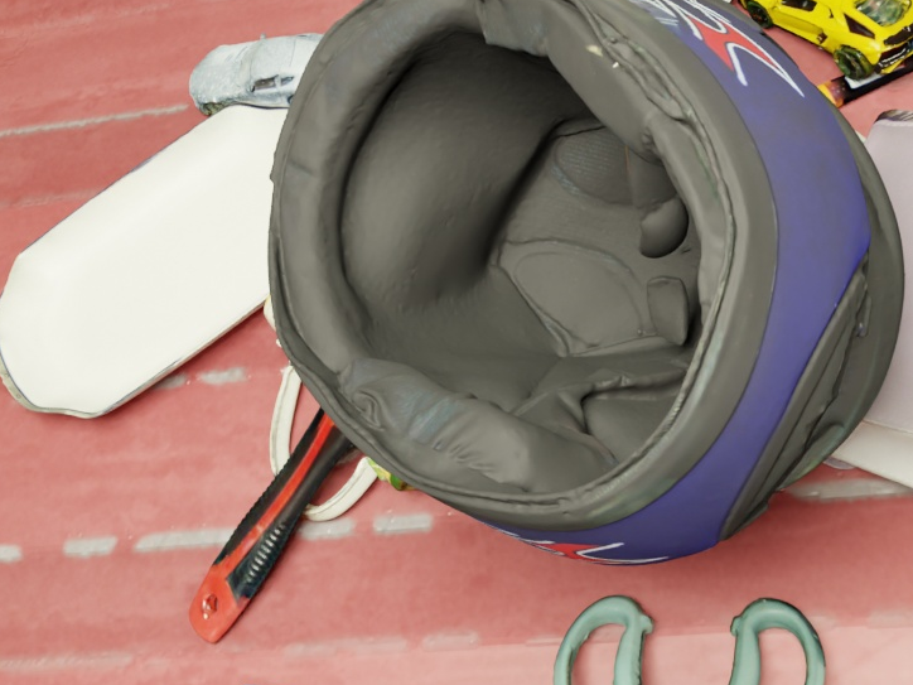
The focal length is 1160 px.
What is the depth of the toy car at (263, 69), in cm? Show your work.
Edges: (195, 105), (321, 34)
Physical size ≈ 10.6 cm
Size in pixels = √((321 − 195)² + (105 − 34)²) = 145 px
Distance = focal length × physical size / size in pixels = 1160 × 10.6 / 145 = 84.8 cm
